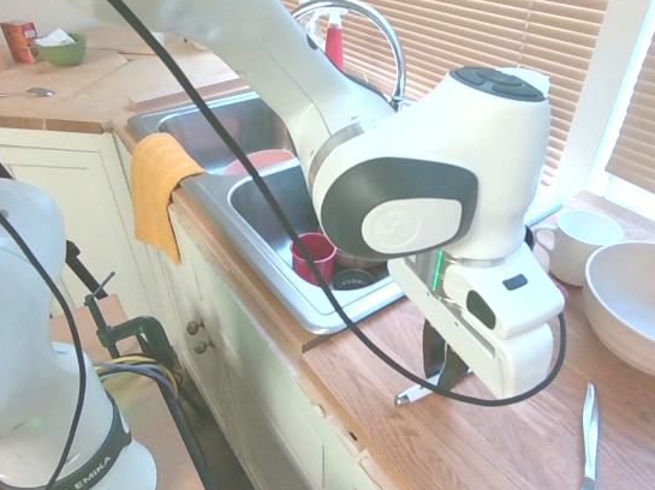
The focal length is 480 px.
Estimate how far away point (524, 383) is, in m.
0.381
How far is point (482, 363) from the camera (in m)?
0.412
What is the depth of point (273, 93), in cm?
37.9
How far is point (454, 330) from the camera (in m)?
0.440
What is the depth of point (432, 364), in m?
0.513
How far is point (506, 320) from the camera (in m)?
0.354
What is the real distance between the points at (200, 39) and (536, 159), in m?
0.246
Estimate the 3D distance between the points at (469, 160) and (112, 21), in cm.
22.9
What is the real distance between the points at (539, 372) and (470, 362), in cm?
6.2
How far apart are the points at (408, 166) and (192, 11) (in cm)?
15.6
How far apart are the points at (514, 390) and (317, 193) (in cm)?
22.4
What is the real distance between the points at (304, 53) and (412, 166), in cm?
13.2
